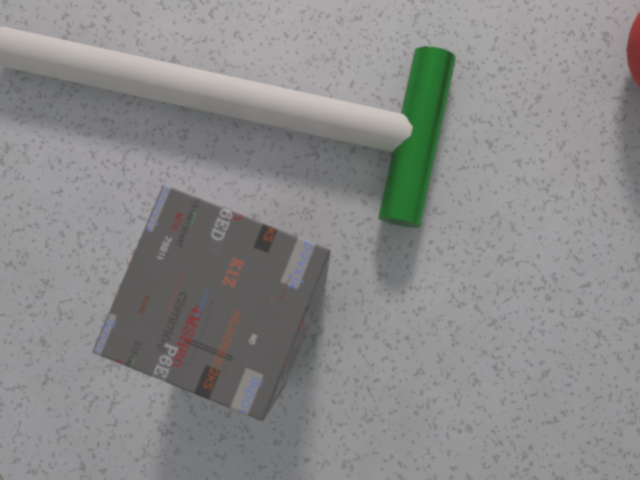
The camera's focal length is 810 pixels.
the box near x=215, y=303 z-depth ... 31 cm.
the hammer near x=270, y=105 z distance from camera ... 50 cm.
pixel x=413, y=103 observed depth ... 50 cm.
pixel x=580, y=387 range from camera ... 50 cm.
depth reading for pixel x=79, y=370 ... 50 cm.
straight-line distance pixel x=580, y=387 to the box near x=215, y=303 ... 29 cm.
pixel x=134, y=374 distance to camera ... 50 cm.
